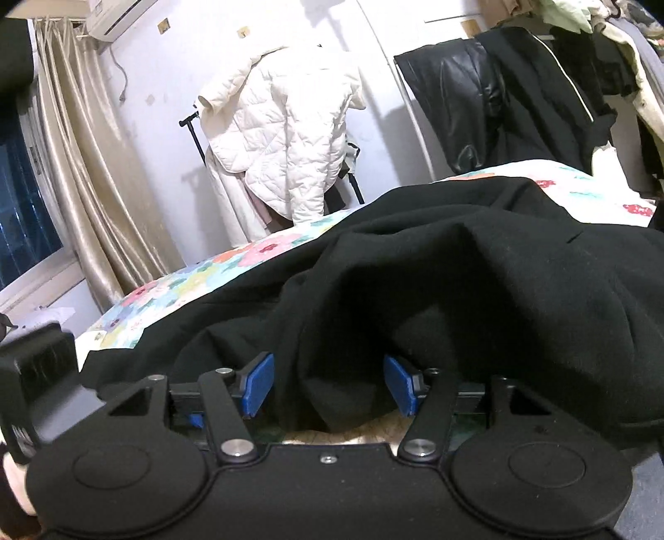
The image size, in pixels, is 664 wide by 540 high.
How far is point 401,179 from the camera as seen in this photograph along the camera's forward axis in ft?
3.94

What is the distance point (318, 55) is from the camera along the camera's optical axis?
71.4 centimetres

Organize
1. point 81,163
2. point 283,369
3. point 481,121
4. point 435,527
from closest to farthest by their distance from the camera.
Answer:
point 435,527, point 283,369, point 481,121, point 81,163

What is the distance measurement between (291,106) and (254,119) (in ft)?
0.51

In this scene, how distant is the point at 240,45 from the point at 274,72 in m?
0.60

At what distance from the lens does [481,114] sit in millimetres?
732

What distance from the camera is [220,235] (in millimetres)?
1477

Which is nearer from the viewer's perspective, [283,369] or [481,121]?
[283,369]

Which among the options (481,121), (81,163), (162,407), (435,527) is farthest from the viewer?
(81,163)

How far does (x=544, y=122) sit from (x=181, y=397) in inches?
41.50

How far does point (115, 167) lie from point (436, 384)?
1.66 meters

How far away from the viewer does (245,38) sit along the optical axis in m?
1.01

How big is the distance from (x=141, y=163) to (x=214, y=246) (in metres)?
0.65

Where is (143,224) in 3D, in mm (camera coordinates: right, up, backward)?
(-913, 319, -1308)

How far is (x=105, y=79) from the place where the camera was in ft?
3.66

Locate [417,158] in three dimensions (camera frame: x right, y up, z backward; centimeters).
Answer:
(37.1, 53.3, -115.1)

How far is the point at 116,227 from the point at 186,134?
0.56 m

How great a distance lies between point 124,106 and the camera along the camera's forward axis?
1.20 metres

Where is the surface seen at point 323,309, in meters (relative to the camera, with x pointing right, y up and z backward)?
(-0.002, -0.008, -0.119)

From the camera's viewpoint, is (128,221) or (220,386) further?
(128,221)

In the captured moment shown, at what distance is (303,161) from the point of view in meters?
0.79

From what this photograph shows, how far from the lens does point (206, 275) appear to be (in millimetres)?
654

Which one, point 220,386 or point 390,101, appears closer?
point 220,386
